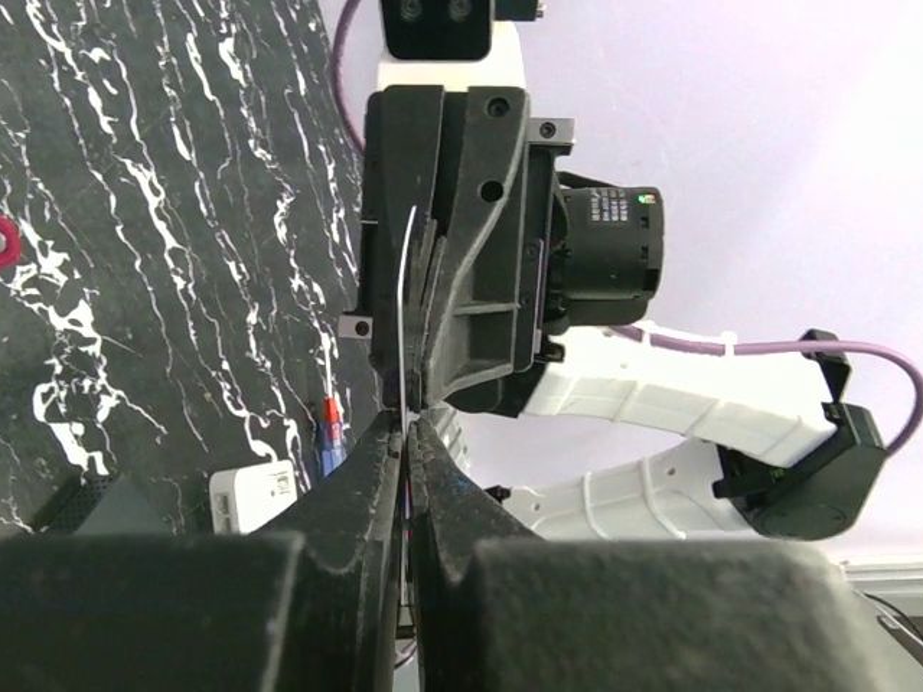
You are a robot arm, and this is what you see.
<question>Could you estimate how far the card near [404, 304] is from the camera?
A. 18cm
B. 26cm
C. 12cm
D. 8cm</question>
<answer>A</answer>
